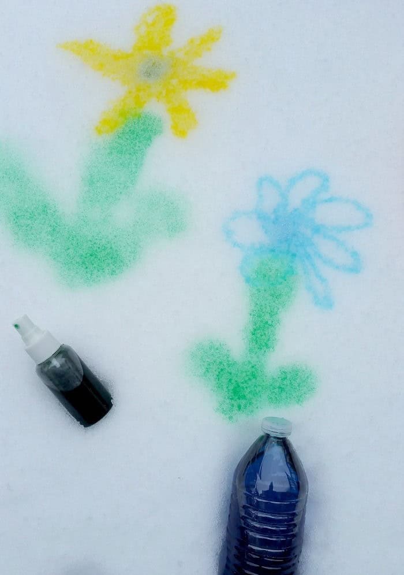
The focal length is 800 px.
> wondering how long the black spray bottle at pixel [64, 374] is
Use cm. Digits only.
11.2
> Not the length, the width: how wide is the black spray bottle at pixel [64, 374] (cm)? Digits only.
3.6
